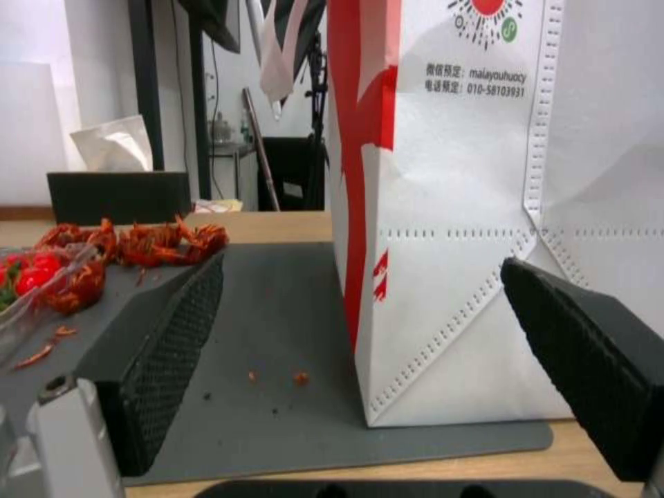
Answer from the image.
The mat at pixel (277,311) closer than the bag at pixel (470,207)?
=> no
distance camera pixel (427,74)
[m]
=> 0.160 m
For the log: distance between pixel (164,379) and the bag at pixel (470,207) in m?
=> 0.148 m
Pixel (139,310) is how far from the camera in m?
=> 0.088 m
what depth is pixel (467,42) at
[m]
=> 0.159 m
